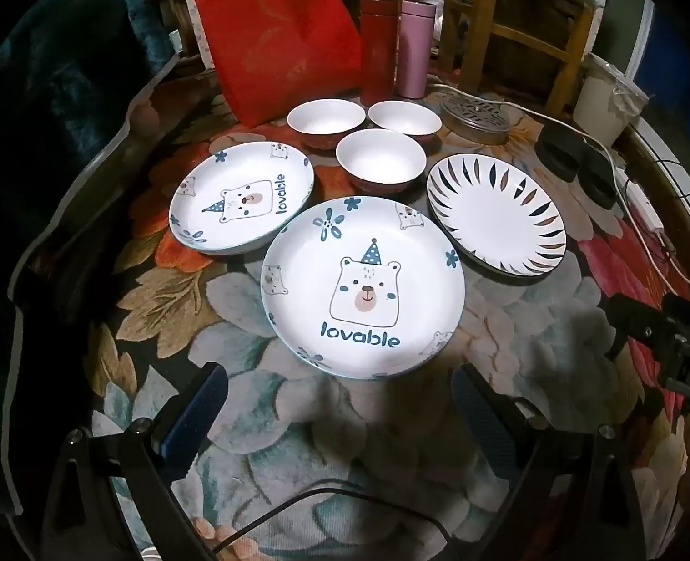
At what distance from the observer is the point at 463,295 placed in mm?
232

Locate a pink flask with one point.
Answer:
(416,48)

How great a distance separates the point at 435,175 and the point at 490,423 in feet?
1.045

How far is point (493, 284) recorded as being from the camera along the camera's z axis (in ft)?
0.923

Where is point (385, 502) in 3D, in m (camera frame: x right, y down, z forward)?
(0.036, 0.190, 0.183)

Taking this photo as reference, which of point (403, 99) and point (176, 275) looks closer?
point (176, 275)

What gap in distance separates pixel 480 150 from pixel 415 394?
39.8cm

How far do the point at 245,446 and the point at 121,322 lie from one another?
0.218 meters

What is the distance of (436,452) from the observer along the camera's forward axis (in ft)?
0.668

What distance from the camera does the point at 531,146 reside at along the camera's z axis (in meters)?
0.421

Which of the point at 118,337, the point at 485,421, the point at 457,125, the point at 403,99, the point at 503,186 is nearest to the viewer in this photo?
the point at 485,421

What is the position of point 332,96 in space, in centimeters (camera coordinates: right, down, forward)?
(-2.3, -36.6, 47.1)

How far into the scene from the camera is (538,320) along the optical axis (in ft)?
0.849

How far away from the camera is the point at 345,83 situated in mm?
436

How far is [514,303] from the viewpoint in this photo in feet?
0.886

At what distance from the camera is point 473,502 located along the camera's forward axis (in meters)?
0.176

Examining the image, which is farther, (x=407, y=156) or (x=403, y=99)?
(x=403, y=99)

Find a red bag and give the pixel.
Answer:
(280, 43)

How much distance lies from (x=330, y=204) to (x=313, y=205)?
5.6 centimetres

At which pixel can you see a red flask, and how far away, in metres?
(378, 52), 0.356 metres
